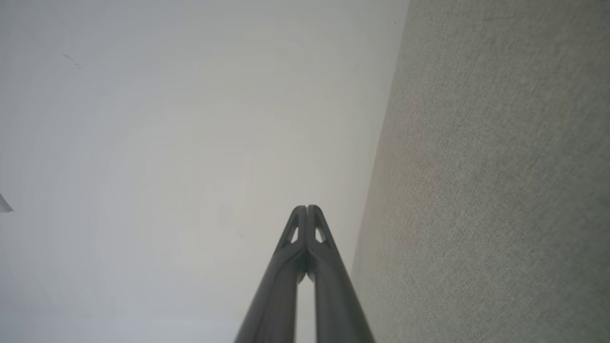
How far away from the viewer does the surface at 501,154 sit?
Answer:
15.3 cm
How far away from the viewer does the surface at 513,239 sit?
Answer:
14.5 cm
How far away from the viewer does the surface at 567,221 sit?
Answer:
11.3 cm
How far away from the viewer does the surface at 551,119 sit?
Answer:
12.0 cm
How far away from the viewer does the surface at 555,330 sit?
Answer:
11.7 cm
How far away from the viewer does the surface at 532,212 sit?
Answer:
13.2 cm
